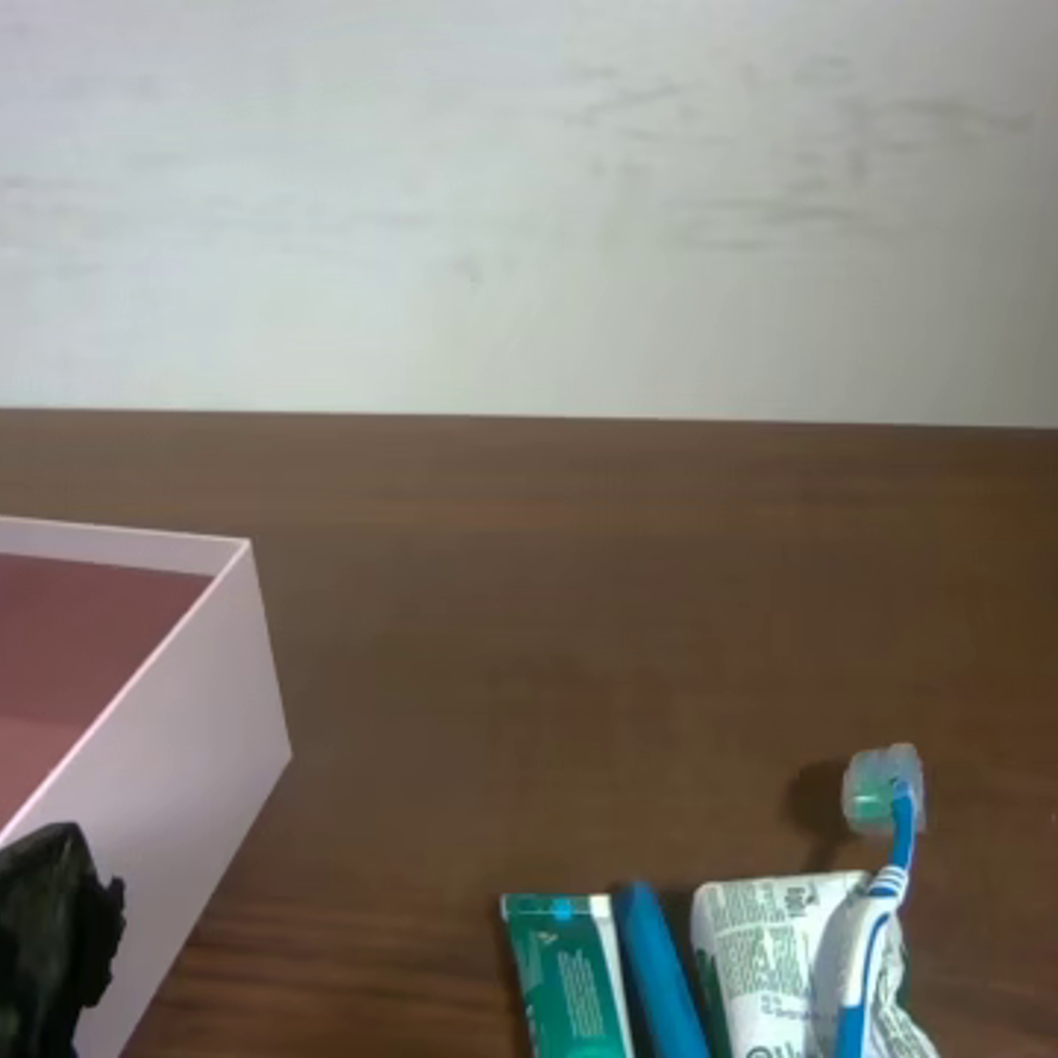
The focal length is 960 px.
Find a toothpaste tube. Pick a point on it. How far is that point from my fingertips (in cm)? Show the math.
Where the fingertips would meet: at (554, 876), depth ~ 9.5 cm
Toothpaste tube: at (559, 927), depth ~ 27.6 cm
Forward = object depth - fingertip depth = 27.6 - 9.5 = 18.1 cm
Right of the fingertips ~ 0.1 cm
Down from the fingertips ~ 8.1 cm
Total distance = sqrt(forward**2 + right**2 + down**2) = sqrt(18.1**2 + 0.1**2 + 8.1**2) = 19.8 cm
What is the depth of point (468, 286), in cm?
59.1
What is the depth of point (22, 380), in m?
0.636
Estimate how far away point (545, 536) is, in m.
0.494
